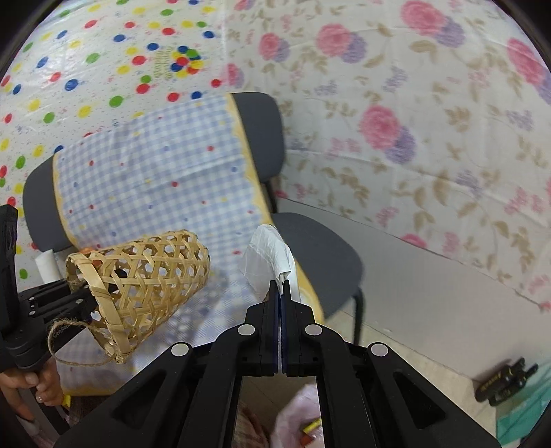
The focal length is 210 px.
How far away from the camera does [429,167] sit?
0.37 m

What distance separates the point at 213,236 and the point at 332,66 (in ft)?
1.79

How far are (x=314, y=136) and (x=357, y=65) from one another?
0.842 feet

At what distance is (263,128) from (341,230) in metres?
0.39

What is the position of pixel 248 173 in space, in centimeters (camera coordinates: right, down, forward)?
(-7.8, -16.1, 54.1)

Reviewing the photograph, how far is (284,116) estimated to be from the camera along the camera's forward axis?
24.46 inches

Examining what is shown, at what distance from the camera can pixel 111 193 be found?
409 millimetres

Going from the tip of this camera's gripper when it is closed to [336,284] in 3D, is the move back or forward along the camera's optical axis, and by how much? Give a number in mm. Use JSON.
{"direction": "forward", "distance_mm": 195}

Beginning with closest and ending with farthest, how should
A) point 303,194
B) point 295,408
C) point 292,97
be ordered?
point 295,408 → point 292,97 → point 303,194

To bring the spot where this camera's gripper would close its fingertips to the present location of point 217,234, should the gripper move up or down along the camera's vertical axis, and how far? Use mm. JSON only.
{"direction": "up", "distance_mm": 37}

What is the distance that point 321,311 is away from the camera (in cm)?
28.9

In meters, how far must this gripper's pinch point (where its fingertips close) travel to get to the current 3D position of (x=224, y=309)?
0.20

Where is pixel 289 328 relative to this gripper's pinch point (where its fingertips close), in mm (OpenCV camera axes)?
(4, 2, -47)

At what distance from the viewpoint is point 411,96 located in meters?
0.32

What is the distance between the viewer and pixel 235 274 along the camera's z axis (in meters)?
0.37

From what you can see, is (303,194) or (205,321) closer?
(205,321)

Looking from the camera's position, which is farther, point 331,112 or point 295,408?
point 331,112

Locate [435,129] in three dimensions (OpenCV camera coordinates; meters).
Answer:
(0.337, -0.226, 0.319)

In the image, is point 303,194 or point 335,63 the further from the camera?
point 303,194

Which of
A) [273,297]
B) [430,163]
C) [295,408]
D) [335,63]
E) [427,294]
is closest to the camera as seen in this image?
[273,297]

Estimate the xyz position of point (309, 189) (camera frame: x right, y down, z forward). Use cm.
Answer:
(10.5, -15.1, 68.5)

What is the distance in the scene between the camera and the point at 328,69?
1.412 feet

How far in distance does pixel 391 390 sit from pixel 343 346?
2.5cm

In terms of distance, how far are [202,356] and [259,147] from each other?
54.4cm

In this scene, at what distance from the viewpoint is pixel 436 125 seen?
311 mm

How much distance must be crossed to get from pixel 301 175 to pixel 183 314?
1.824ft

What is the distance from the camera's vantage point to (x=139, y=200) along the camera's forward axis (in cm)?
46.1
